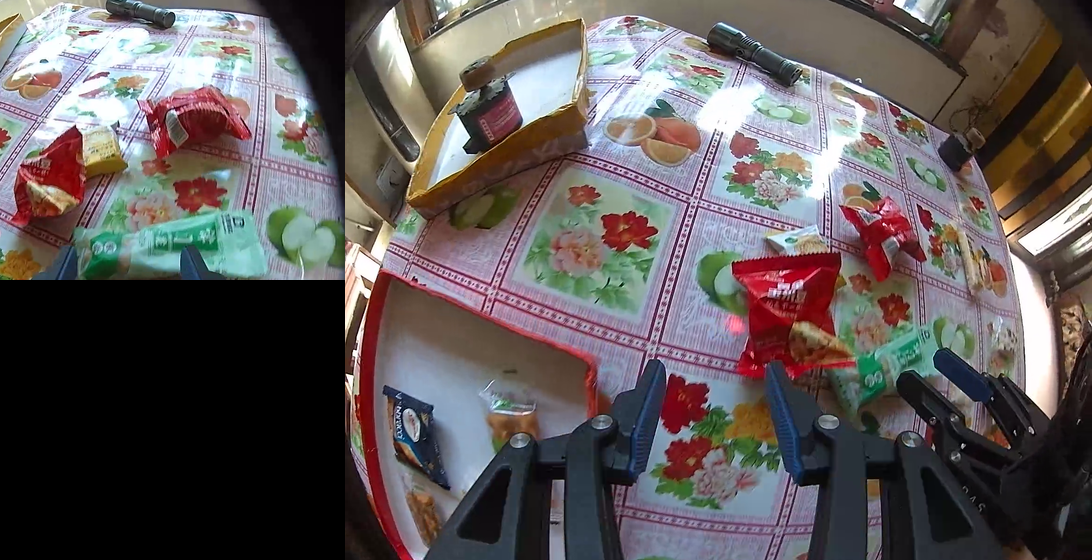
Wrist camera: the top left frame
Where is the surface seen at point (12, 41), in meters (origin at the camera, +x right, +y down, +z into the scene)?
(-0.282, -0.204, 0.375)

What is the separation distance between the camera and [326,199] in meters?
0.184

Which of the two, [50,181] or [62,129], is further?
[62,129]

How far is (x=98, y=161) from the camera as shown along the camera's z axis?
20.6 cm

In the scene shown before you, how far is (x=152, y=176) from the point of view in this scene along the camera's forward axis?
210 mm

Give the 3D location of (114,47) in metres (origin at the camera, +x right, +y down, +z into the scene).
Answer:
(-0.086, -0.152, 0.376)

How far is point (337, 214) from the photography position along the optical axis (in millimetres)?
173

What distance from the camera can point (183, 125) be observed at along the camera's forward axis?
203mm

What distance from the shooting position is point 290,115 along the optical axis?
25.3 centimetres

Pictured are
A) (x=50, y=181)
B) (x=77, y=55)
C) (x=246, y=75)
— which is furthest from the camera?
(x=77, y=55)

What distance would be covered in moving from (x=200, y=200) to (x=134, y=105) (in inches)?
5.26

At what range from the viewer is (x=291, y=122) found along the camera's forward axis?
0.803ft

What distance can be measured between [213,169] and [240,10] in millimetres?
1037

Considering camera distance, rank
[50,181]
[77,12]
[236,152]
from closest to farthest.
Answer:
[50,181] < [236,152] < [77,12]

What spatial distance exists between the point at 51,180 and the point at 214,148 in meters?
0.144

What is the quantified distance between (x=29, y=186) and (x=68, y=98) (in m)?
0.162

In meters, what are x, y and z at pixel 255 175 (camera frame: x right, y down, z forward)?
(0.072, 0.027, 0.206)

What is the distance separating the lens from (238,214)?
0.561 ft

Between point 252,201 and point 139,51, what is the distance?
283 millimetres

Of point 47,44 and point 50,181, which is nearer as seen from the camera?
point 50,181

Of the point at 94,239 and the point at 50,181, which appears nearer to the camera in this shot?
the point at 94,239

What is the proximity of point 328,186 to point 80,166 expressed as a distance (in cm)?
21.5

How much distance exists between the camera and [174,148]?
20.1cm
